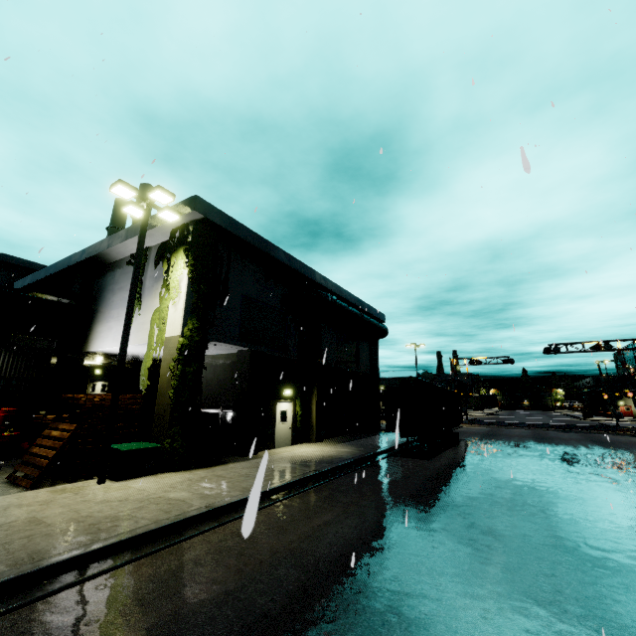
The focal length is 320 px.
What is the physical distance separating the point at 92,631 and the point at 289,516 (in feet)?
15.3

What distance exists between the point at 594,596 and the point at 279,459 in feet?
36.4

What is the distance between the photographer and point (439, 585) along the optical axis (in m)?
5.11

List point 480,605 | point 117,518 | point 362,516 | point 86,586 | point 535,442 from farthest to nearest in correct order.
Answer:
point 535,442
point 362,516
point 117,518
point 86,586
point 480,605

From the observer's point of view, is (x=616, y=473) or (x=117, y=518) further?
(x=616, y=473)

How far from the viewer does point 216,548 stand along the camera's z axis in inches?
247

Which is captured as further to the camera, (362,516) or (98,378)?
(98,378)

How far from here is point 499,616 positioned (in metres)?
4.40

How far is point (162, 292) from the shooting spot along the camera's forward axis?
14.5 metres

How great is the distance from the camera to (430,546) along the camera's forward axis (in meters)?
6.50

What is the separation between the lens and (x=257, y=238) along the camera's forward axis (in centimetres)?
1602

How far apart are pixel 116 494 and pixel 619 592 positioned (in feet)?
35.8

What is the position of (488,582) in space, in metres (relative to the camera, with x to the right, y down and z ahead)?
(2.79, 4.34, 5.21)

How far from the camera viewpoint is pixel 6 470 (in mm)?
11867

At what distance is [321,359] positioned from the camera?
830 inches

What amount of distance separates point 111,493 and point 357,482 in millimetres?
7652

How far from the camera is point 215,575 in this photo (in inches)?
209

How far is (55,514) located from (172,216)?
33.6ft

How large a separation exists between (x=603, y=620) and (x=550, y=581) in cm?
95

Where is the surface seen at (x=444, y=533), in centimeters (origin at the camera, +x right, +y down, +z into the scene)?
(285, 484, 715)

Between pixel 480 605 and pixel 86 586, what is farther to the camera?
pixel 86 586

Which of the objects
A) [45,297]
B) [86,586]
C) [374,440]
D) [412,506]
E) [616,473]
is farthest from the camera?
[374,440]

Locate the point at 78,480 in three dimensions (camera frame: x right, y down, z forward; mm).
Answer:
(-8030, 5437, 10641)
